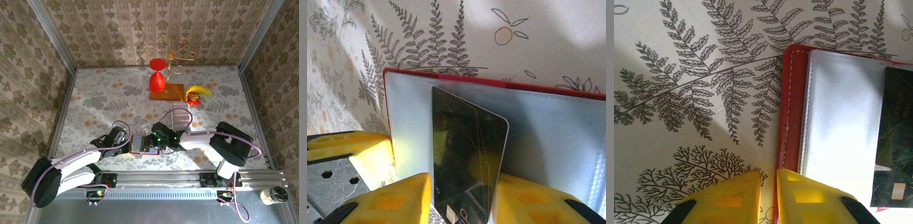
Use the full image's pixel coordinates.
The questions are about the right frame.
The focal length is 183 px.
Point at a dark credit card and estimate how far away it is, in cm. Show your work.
Position in the image: (894, 140)
Endpoints: (892, 67), (892, 207)
Apparent size = 207 - 67 = 140 px
Actual size ≈ 8.7 cm
Distance = focal length × actual size / apparent size = 183 × 8.7 / 140 = 11.4 cm
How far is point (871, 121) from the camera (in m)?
0.102
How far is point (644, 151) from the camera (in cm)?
7.4
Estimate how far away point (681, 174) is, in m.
0.080
